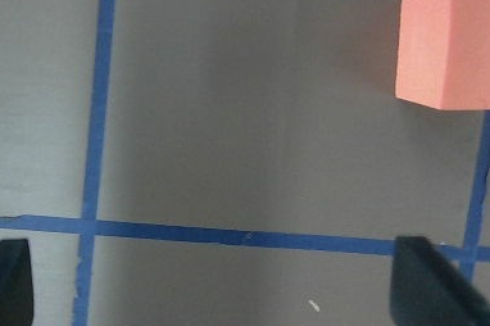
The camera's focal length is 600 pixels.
The block near (480, 49): still ahead of the fingertips after they advance 11in in the direction they face?

no

Looking at the image, is the block near (480, 49) situated on the gripper's left or right?

right

What's the image-vertical offset of the block near (480, 49) from the gripper's line in the wrist camera?

1.4in up

